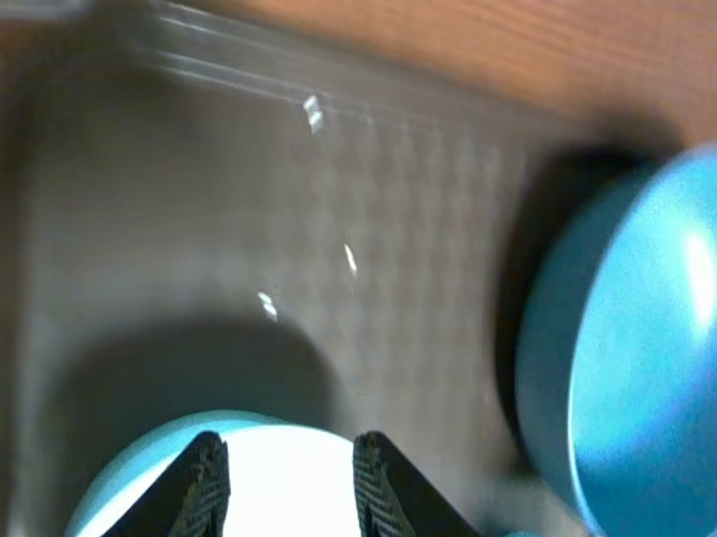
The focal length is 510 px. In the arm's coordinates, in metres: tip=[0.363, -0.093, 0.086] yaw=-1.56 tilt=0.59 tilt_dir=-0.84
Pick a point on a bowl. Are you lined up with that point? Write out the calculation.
Bowl: at (646, 381)
Spot straight below the gripper: (168, 355)
Gap right in the image ≈ 0.287 m
Gap up in the image ≈ -0.043 m
Image right, in the arm's axes = (cos(yaw), sin(yaw)) = (cos(-1.56), sin(-1.56)) = (0.011, -1.000)
Image up, in the arm's axes = (-sin(yaw), cos(yaw)) = (1.000, 0.011)
Move = gap right * image right + gap up * image up = 0.287 * (0.011, -1.000) + (-0.043) * (1.000, 0.011) = (-0.040, -0.287) m
Goal = tip + move = (0.363, -0.093) + (-0.040, -0.287) = (0.323, -0.380) m
Distance to move = sqrt((-0.040)^2 + (-0.287)^2) = 0.290 m
Lined up (within 0.02 m)? 0.290 >= 0.02, so no
